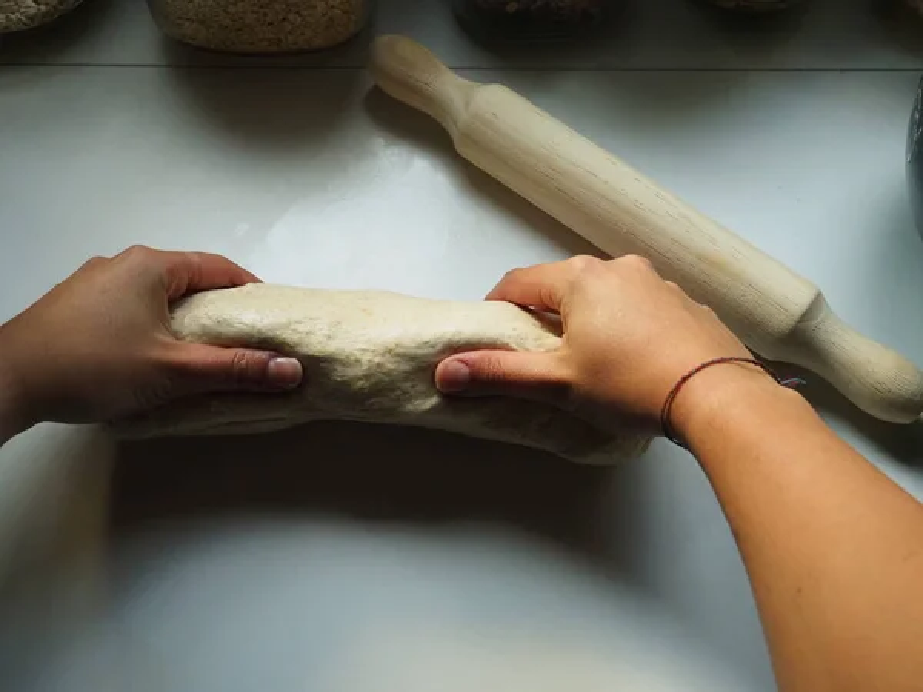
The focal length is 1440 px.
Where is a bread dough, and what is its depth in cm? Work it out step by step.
Pixel: (371, 368)
Endpoints: (177, 336), (643, 442)
Span in the image = √((643 − 177)² + (442 − 336)²) = 478 px
Real span ≈ 20.6 cm
Depth = focal length × real span ÷ span in the image = 1440 × 20.6 ÷ 478 = 62.1 cm
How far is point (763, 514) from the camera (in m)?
0.533
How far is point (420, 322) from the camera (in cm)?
61.9
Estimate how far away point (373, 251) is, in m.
0.716
